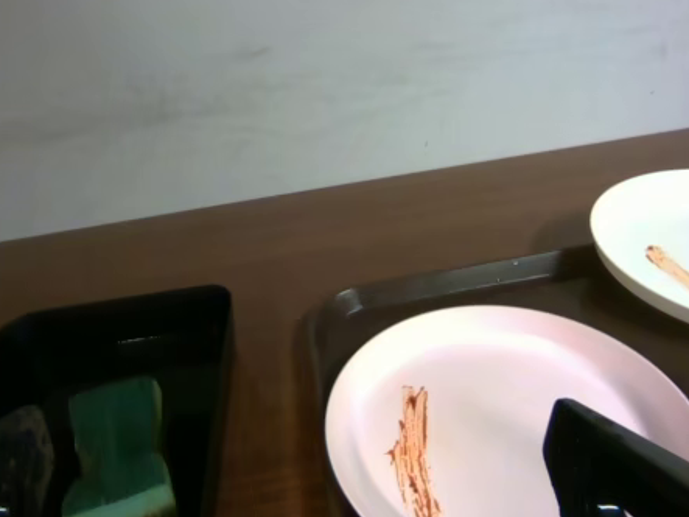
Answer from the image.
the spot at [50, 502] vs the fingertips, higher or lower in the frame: lower
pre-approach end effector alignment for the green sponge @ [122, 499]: 9 cm to the left, then 15 cm down
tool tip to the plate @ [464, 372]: 25 cm
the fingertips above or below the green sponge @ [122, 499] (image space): above
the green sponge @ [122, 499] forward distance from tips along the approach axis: 10 cm
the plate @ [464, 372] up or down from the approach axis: down
